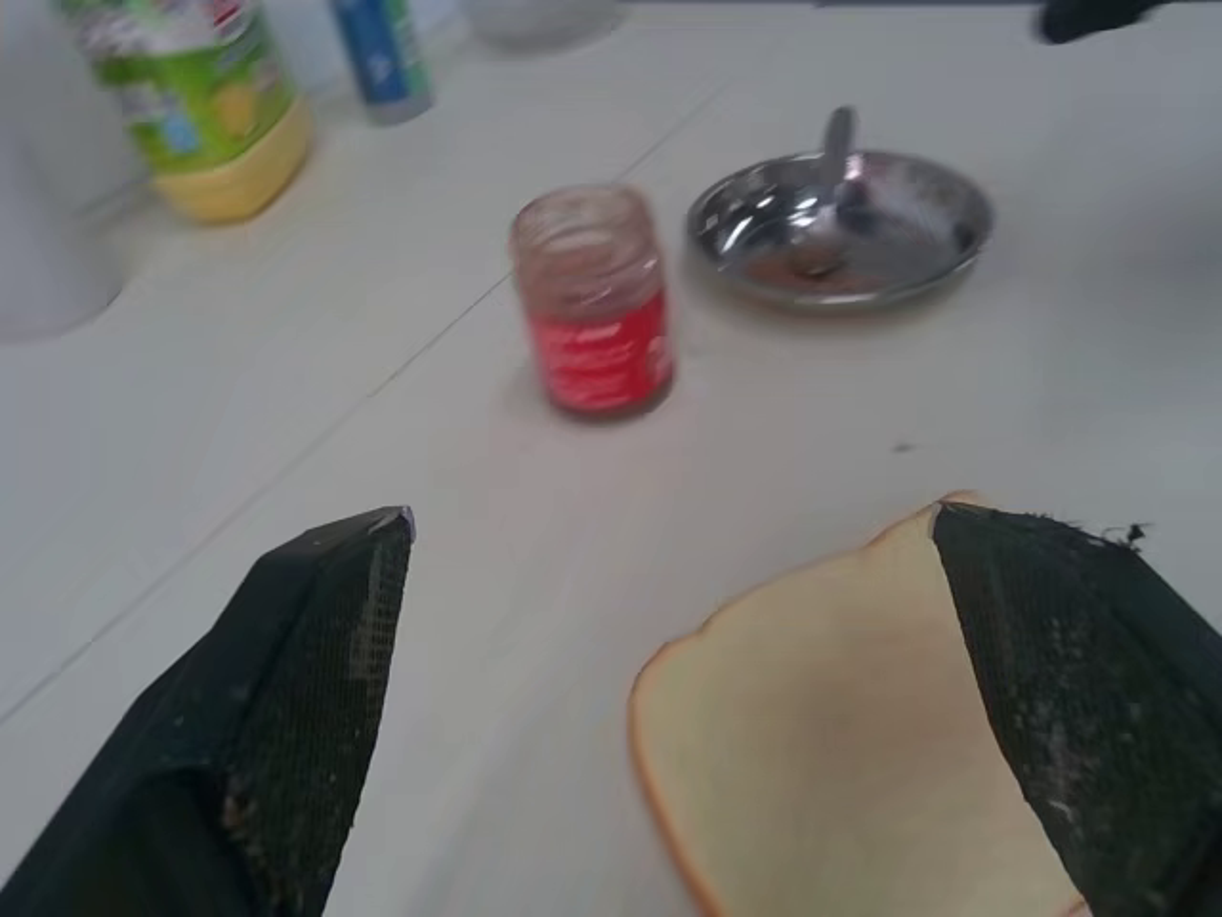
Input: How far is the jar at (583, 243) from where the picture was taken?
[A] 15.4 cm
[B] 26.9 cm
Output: B
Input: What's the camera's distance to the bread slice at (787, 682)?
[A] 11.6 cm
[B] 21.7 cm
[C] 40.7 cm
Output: B
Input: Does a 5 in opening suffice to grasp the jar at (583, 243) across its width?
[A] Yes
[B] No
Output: A
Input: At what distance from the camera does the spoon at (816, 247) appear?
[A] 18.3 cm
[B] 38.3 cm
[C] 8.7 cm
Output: B
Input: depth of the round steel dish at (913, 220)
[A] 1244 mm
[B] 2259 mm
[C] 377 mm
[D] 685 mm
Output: C
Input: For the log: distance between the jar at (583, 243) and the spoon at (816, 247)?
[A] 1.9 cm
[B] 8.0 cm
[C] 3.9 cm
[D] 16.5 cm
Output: D
